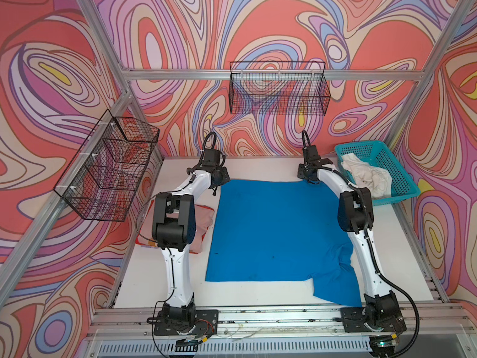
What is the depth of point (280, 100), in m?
1.050
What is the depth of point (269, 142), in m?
1.225
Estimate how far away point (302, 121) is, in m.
1.126
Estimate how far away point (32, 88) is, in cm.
56.9
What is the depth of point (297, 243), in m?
0.920
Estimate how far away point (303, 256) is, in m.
0.890
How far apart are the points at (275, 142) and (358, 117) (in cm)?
42.1
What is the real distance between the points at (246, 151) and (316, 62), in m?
0.555
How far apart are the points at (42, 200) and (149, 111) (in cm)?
58.9
